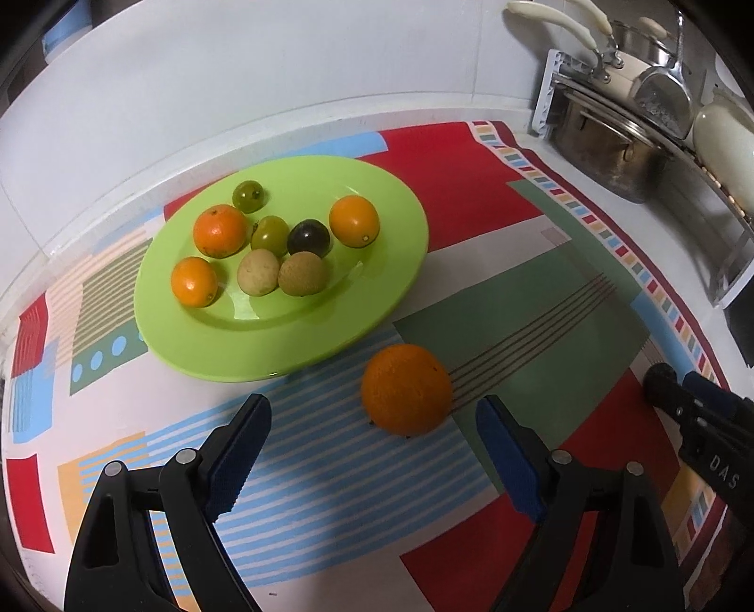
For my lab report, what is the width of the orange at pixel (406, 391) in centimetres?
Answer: 3.6 centimeters
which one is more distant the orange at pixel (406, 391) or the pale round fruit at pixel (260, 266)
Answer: The pale round fruit
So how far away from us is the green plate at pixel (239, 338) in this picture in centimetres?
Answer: 14.4 centimeters
